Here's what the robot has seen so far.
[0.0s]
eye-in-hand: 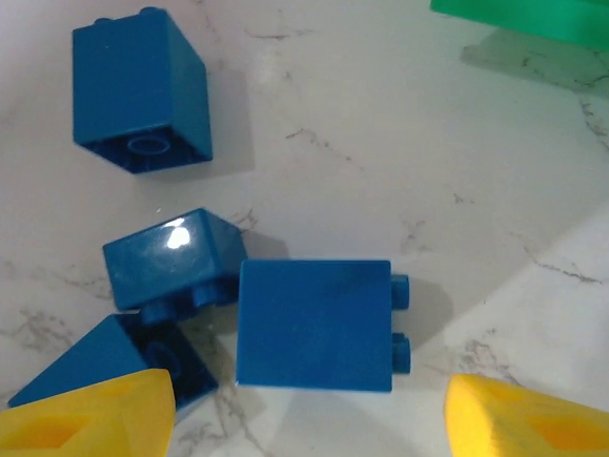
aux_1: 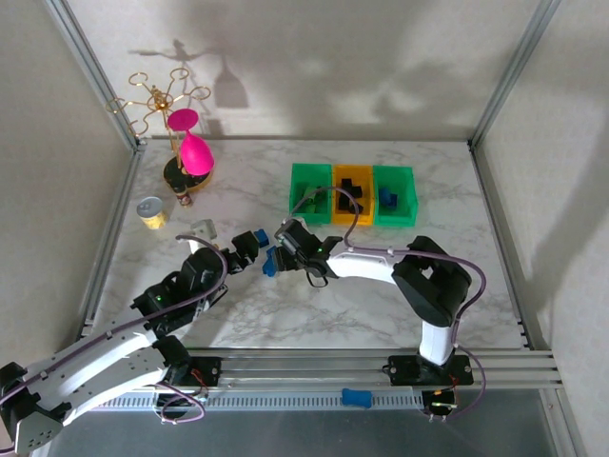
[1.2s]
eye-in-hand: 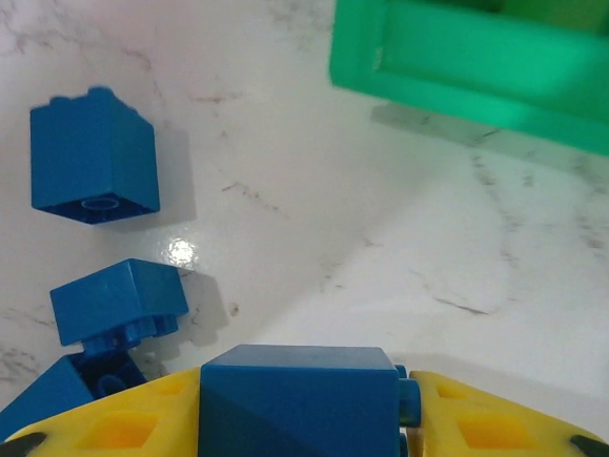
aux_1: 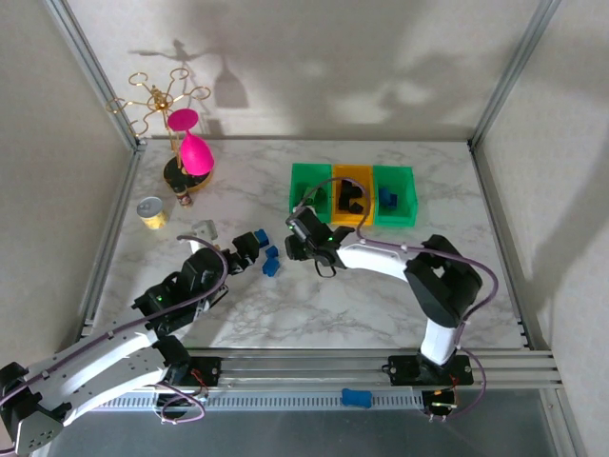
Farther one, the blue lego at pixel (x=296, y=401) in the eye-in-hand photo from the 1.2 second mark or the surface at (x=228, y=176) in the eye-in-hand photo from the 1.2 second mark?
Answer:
the surface at (x=228, y=176) in the eye-in-hand photo from the 1.2 second mark
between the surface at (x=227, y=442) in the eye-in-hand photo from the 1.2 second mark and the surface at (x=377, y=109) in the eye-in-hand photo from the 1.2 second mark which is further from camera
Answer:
the surface at (x=377, y=109) in the eye-in-hand photo from the 1.2 second mark
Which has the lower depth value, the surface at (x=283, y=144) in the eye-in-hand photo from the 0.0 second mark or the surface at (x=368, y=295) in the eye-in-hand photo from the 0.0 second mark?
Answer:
the surface at (x=368, y=295) in the eye-in-hand photo from the 0.0 second mark
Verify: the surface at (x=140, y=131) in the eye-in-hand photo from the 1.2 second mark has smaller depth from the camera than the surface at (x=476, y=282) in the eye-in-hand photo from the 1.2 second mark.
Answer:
no
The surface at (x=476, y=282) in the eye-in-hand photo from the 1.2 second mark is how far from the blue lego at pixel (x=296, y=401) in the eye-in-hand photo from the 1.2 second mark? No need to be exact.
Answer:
9 cm
